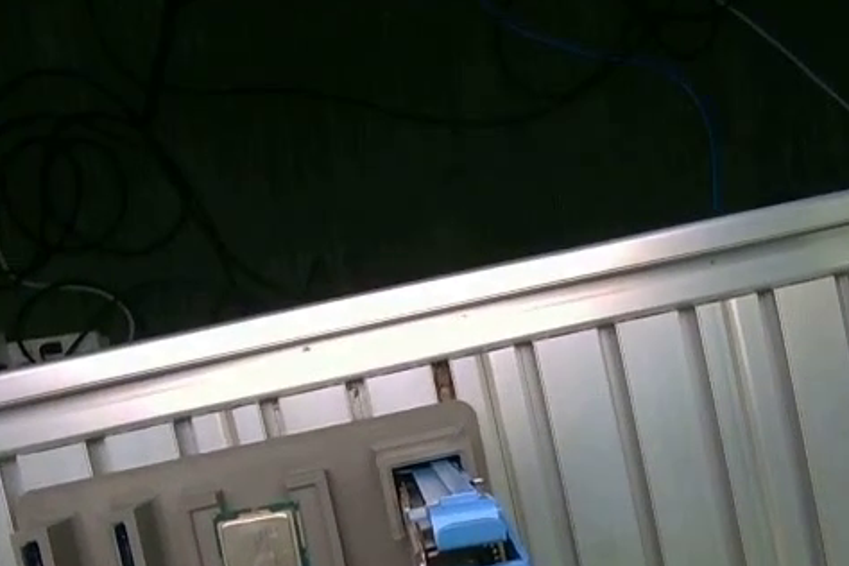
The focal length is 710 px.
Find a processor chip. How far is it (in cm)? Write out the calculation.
Position in the image: (260, 541)
Endpoints: (223, 557), (302, 543)
Size in the image = sqrt((302 - 223)**2 + (557 - 543)**2) = 80 px
Real size ~ 3.4 cm
Depth = focal length * real size / size in the image = 710 * 3.4 / 80 = 30.2 cm
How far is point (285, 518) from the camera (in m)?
0.30
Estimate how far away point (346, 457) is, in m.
0.32
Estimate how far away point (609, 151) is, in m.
1.17
